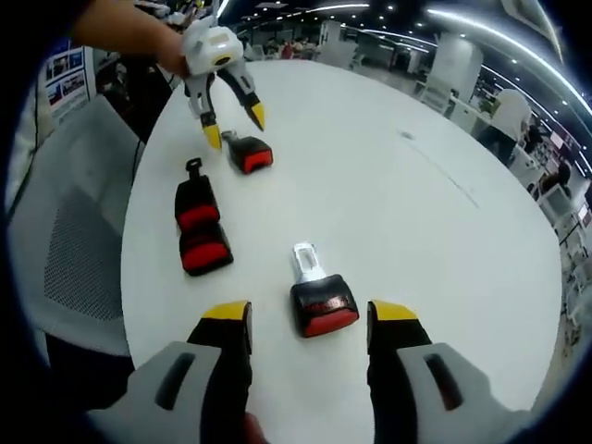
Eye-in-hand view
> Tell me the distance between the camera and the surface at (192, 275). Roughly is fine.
178 millimetres
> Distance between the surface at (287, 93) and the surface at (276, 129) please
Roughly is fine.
244 millimetres
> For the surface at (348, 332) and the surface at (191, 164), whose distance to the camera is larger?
the surface at (191, 164)
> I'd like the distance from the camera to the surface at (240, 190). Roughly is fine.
271 millimetres
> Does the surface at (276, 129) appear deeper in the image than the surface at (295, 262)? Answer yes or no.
yes
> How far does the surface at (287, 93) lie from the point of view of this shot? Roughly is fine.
514 millimetres
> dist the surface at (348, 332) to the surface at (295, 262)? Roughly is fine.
91 millimetres
